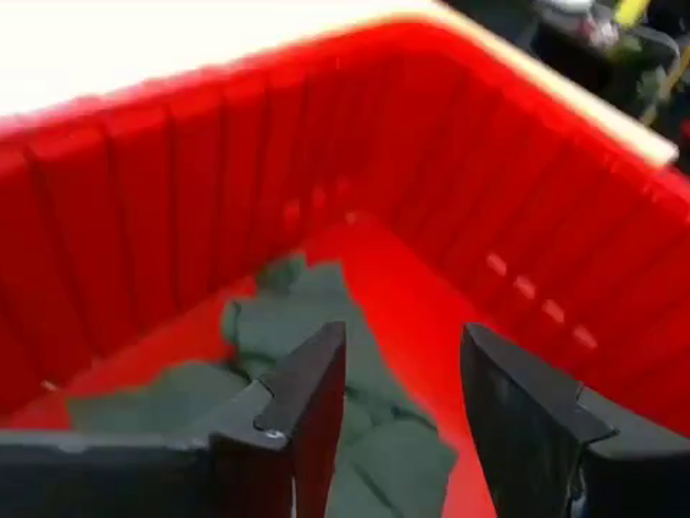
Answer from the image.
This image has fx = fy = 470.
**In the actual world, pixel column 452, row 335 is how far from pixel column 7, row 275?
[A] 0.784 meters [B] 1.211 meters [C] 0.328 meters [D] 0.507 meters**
C

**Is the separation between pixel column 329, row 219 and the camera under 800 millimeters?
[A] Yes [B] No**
A

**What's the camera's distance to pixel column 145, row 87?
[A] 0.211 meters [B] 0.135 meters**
A

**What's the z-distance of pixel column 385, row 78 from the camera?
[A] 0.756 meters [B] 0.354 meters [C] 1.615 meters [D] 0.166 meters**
B

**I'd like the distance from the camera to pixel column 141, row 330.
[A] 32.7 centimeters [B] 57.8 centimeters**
A

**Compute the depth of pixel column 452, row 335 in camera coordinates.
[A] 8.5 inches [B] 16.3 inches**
B

